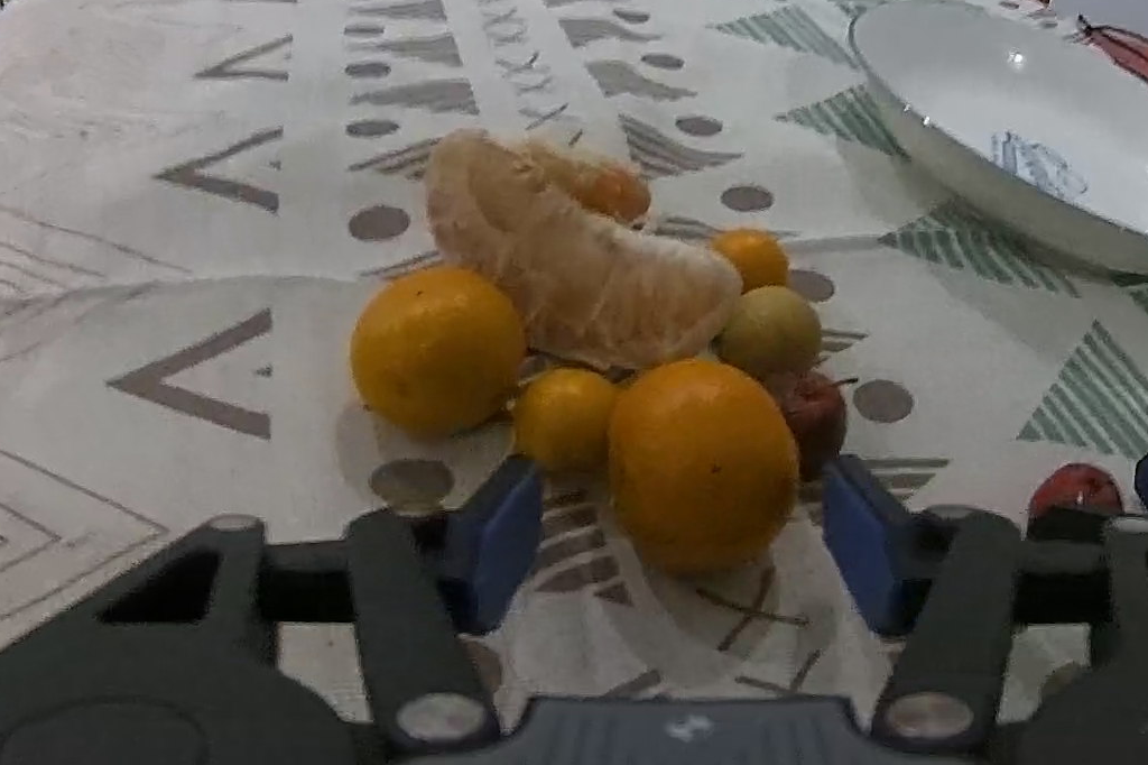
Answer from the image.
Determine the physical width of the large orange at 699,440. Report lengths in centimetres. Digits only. 3.7
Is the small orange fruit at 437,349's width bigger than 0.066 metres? No
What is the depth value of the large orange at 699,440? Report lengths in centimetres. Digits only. 15.6
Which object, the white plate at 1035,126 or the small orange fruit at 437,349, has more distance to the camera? white plate
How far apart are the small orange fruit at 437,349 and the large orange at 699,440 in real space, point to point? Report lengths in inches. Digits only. 2.3
